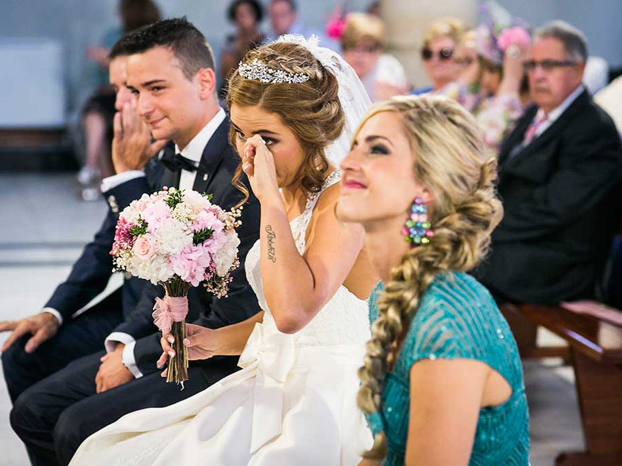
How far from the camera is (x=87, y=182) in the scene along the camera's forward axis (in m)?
19.8

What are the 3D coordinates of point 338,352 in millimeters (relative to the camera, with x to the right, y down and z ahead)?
(76, 326, 4864)

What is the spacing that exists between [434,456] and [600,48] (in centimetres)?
2071

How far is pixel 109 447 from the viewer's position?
4.68 m

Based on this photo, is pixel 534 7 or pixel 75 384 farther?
pixel 534 7

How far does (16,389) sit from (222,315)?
4.28 feet

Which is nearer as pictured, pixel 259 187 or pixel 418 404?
pixel 418 404

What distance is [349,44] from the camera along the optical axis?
13.9 meters

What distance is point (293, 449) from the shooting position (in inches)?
172

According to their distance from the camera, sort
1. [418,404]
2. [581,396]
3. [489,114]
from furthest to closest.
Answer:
[489,114], [581,396], [418,404]

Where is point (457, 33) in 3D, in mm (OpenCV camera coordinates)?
(1079, -1477, 13172)

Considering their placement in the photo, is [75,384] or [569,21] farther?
[569,21]

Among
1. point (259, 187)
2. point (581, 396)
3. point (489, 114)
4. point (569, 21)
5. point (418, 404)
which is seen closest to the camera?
point (418, 404)

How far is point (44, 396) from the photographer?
5744 mm

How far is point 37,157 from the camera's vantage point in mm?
22117

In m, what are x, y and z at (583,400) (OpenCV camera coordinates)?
(1.16, 0.71, 7.57)

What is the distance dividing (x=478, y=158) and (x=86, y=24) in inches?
785

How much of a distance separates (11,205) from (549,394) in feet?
32.3

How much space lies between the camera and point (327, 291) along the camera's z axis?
4559 millimetres

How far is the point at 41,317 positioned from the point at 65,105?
16581 mm

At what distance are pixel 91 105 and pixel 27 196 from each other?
5.59 feet

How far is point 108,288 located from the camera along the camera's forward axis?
12740 mm

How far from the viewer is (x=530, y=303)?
28.2ft
